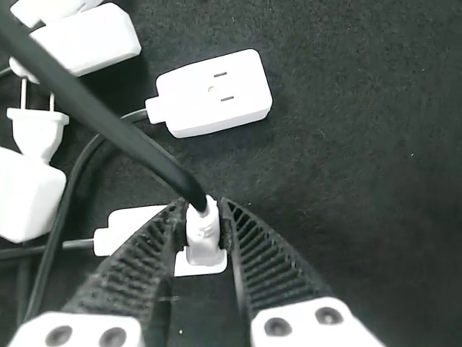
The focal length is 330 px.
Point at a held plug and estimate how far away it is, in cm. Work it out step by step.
Location: (200, 242)
Edges: (186, 234), (220, 228)
Size in the image = √((220 - 186)² + (234 - 228)²) = 35 px
Actual size ≈ 1.2 cm
Depth = focal length × actual size / size in the image = 330 × 1.2 / 35 = 11.3 cm
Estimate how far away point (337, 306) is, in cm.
8.1
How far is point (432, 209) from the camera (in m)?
0.16
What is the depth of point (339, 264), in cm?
15.1
